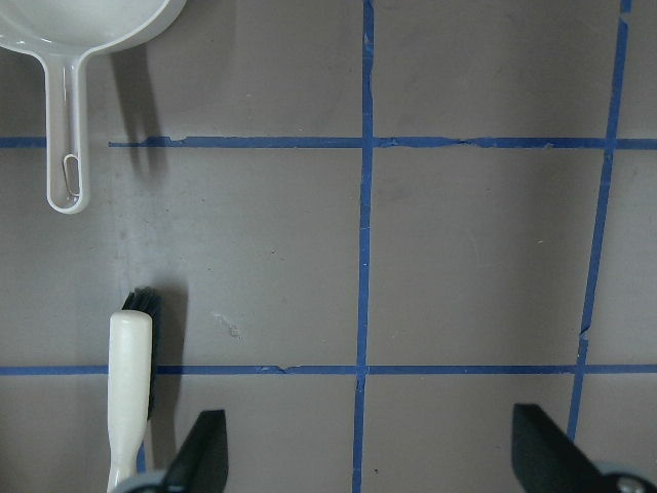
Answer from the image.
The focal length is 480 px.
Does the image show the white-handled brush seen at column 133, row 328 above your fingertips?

yes

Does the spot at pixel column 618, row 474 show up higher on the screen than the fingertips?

no

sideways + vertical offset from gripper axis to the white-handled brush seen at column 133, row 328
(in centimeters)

left: 19.7 centimeters, down: 5.0 centimeters

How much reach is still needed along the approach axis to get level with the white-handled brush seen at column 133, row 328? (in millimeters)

about 282 millimeters

